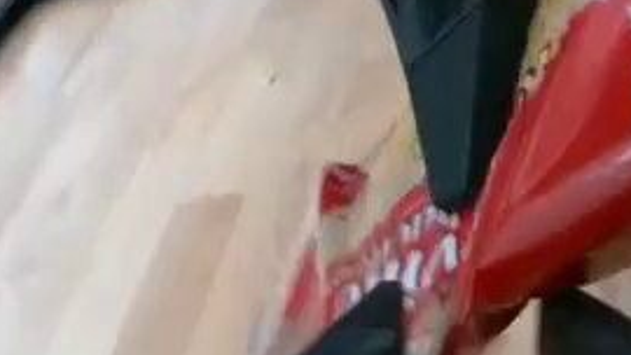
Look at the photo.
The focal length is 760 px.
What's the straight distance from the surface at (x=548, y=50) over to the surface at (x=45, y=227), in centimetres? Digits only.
43.5

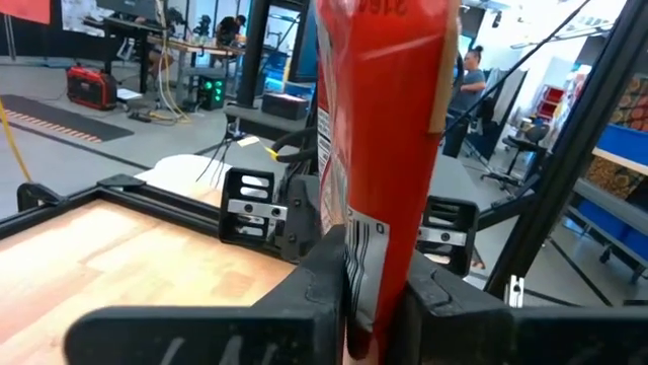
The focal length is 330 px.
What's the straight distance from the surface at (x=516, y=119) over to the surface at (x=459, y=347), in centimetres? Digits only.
572.6

